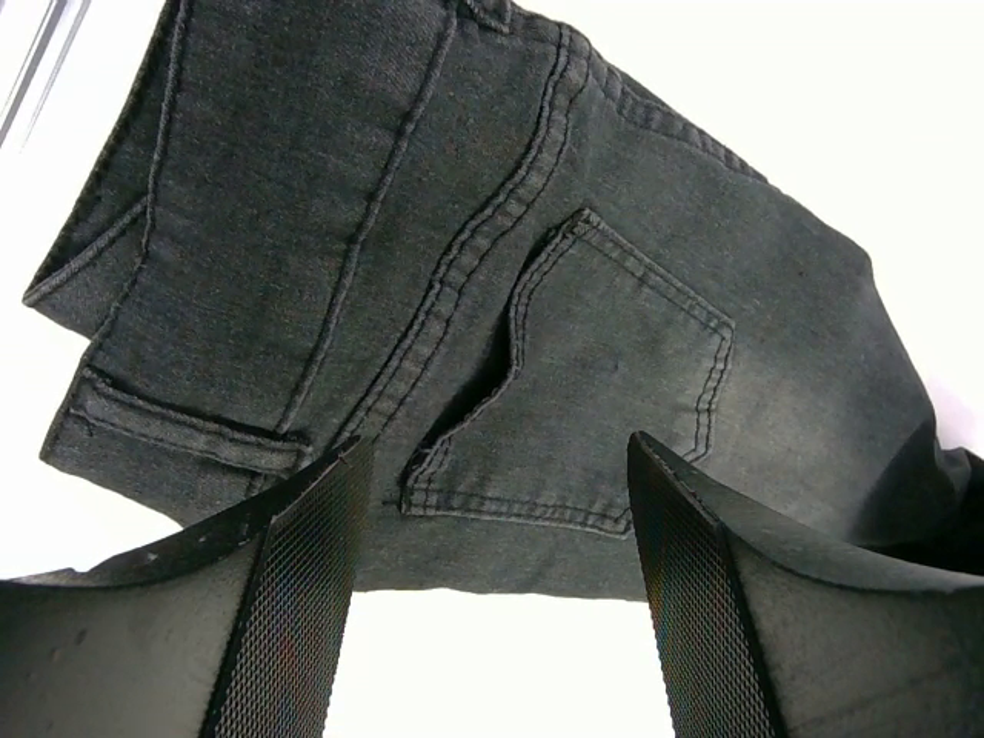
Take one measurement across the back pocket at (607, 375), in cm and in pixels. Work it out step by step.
Actual span: about 11.7 cm
Opposite edges: (522, 521), (667, 274)
Span in the image = sqrt((667 - 522)^2 + (521 - 274)^2) = 286 px
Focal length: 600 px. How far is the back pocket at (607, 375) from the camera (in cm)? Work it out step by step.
Depth = focal length * actual span / span in the image = 600 * 11.7 / 286 = 24.5 cm
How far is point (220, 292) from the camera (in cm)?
15.6
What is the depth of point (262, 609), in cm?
8.3
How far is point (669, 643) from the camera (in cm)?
11.2
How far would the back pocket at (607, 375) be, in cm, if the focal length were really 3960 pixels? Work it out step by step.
Depth = focal length * actual span / span in the image = 3960 * 11.7 / 286 = 162.0 cm
